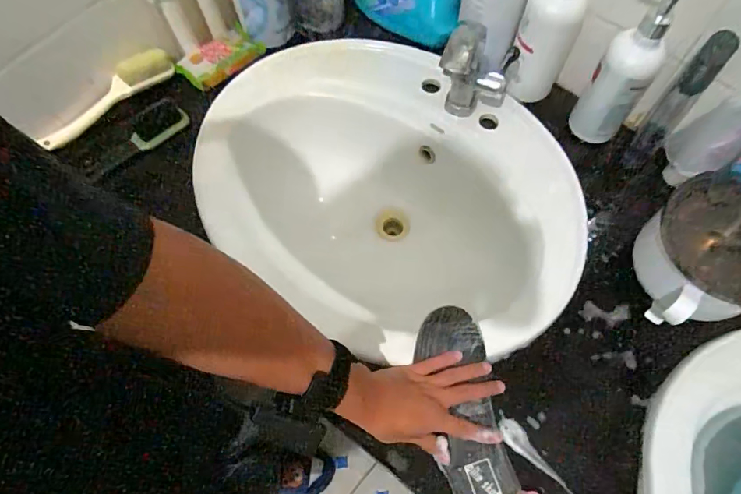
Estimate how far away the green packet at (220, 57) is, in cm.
64.7
